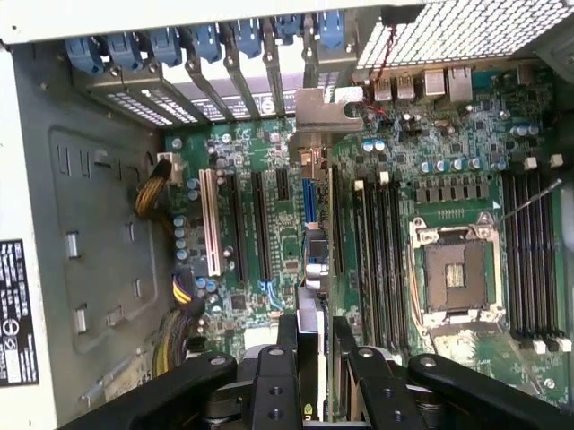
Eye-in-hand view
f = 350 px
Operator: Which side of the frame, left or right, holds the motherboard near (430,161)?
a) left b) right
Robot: b
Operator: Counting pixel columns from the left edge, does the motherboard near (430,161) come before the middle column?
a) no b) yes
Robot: a
